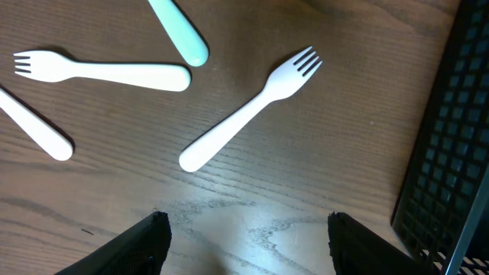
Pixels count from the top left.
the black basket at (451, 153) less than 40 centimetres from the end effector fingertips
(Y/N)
Y.
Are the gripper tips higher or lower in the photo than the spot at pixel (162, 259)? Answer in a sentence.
In the photo, the gripper tips appear higher than the spot at pixel (162, 259).
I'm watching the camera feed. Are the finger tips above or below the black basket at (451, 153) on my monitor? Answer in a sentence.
In the frame, the finger tips are below the black basket at (451, 153).
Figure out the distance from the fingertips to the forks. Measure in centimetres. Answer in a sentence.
The gap from the gripper tips to the forks is around 14.2 centimetres.
